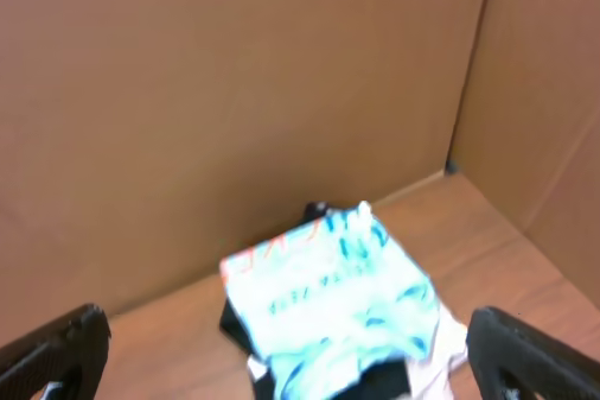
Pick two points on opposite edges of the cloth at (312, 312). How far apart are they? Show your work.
Real size ~ 22.6 cm
Endpoints: (251, 339), (417, 269)
Size in the image = sqrt((417 - 251)**2 + (339 - 269)**2) = 180 px
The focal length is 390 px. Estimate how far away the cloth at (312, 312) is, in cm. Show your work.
Depth = focal length * real size / size in the image = 390 * 22.6 / 180 = 49.0 cm
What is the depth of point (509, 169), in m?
0.606
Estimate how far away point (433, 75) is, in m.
0.574
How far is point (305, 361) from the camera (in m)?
0.432
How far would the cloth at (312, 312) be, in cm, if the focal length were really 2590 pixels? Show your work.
Depth = focal length * real size / size in the image = 2590 * 22.6 / 180 = 325.2 cm
